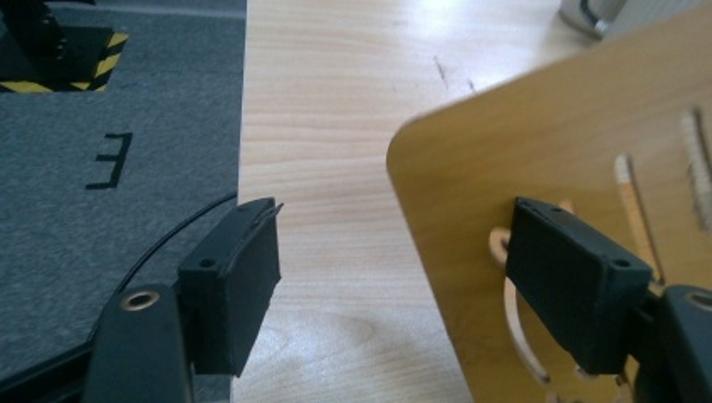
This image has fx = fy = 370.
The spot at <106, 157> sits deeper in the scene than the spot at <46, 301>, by 9 inches.
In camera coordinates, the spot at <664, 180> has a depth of 4 inches.
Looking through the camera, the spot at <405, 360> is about 6 inches away.
